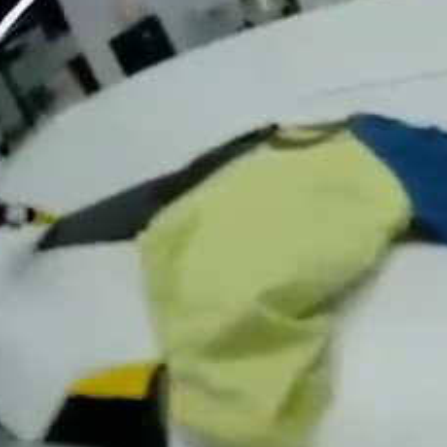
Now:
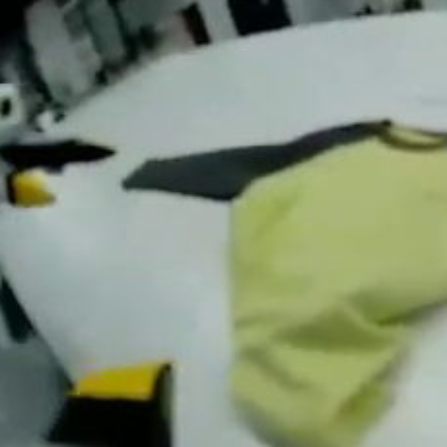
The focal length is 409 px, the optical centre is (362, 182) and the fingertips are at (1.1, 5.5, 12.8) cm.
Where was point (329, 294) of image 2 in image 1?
[244, 301]
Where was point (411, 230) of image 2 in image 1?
[312, 222]
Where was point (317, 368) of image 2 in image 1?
[248, 375]
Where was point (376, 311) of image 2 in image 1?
[292, 306]
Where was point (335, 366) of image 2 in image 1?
[265, 369]
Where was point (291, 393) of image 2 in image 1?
[228, 406]
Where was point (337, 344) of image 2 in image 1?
[263, 347]
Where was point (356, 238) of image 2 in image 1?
[261, 242]
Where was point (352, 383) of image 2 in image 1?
[285, 382]
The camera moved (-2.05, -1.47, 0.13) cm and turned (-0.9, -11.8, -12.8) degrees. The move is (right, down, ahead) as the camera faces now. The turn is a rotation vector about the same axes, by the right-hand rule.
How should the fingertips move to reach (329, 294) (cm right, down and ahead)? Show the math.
Match in image 1: (244, 301)
Lens distortion: too large to triangulate
Depth ≈ 29.8 cm
Right of the camera ≈ -2.5 cm
Down from the camera ≈ 8.4 cm
From the fingertips = (right, down, depth) - fingertips = (-2.5, 8.4, 29.8) - (1.1, 5.5, 12.8) = (-3.6, 2.9, 17.0) cm
If I closed now, would that point be between the fingertips? no
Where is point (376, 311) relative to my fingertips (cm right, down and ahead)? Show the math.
Match in image 1: (292, 306)
Lens distortion: too large to triangulate
Depth ≈ 26.8 cm
Right of the camera ≈ 0.9 cm
Down from the camera ≈ 8.8 cm
From the fingertips = (right, down, depth) - fingertips = (0.9, 8.8, 26.8) - (1.1, 5.5, 12.8) = (-0.2, 3.3, 14.0) cm
If I closed now, would that point be between the fingertips? no
